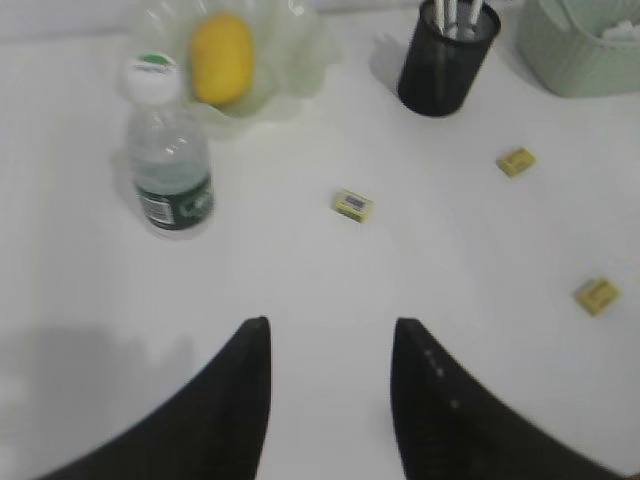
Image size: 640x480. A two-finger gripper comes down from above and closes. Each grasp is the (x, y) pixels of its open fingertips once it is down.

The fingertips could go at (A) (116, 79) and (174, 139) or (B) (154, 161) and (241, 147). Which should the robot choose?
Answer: A

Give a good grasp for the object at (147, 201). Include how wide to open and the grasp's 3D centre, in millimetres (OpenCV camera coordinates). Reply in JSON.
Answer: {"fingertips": [[118, 120], [203, 105]], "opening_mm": 55, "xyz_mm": [-106, -73, 330]}

